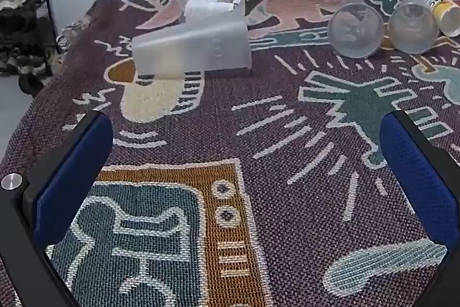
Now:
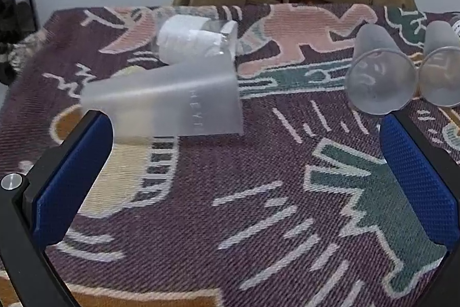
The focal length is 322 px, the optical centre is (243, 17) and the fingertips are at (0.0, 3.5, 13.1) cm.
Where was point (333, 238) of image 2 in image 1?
[321, 128]
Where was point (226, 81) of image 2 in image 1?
[240, 27]
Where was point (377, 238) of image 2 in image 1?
[356, 129]
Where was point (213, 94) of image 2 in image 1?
[229, 39]
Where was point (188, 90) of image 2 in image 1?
[212, 36]
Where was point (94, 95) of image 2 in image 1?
[140, 43]
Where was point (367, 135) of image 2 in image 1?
[347, 69]
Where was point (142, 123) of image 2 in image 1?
[176, 63]
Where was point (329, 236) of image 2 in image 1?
[318, 127]
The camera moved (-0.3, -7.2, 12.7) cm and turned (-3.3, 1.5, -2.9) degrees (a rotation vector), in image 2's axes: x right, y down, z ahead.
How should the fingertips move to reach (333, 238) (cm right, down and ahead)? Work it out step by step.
In image 1: (321, 128)
Lens distortion: too large to triangulate
Depth ≈ 20.7 cm
Right of the camera ≈ 7.2 cm
Down from the camera ≈ 17.7 cm
From the fingertips = (right, down, depth) - fingertips = (7.2, 17.7, 20.7) - (0.0, 3.5, 13.1) = (7.2, 14.2, 7.6) cm
Between the fingers? no
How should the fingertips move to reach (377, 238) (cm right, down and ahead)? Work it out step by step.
In image 1: (356, 129)
Lens distortion: too large to triangulate
Depth ≈ 20.2 cm
Right of the camera ≈ 11.0 cm
Down from the camera ≈ 18.1 cm
From the fingertips = (right, down, depth) - fingertips = (11.0, 18.1, 20.2) - (0.0, 3.5, 13.1) = (11.0, 14.6, 7.1) cm
Between the fingers? no
